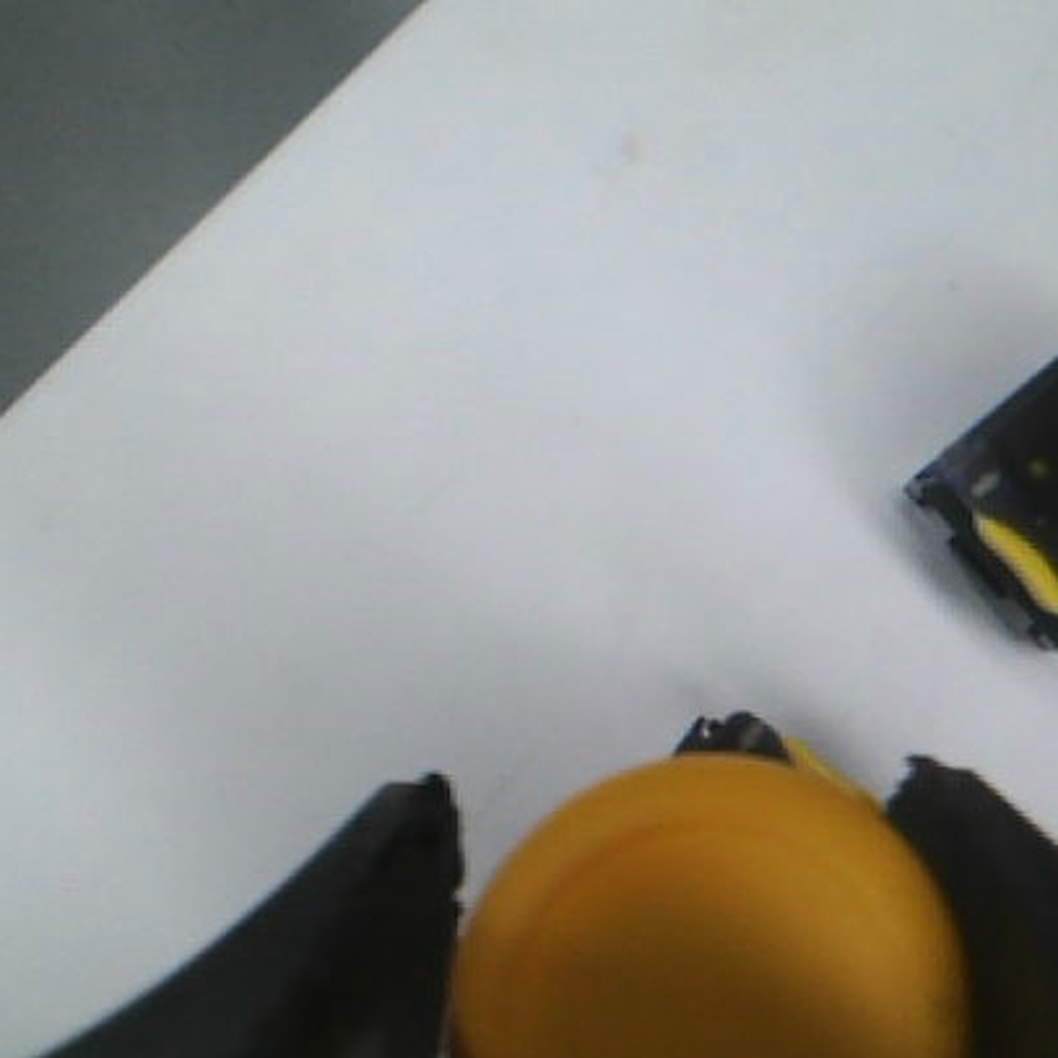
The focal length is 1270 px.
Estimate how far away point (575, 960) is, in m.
0.093
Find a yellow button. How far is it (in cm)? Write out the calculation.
Location: (710, 963)
Opposite edges: (453, 1000), (963, 1000)
Size in pixels = 963 − 453 = 510 px
Actual size ≈ 3.8 cm
Depth = focal length × actual size / size in pixels = 1270 × 3.8 / 510 = 9.5 cm
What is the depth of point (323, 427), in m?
0.172
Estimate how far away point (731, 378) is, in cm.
17.3
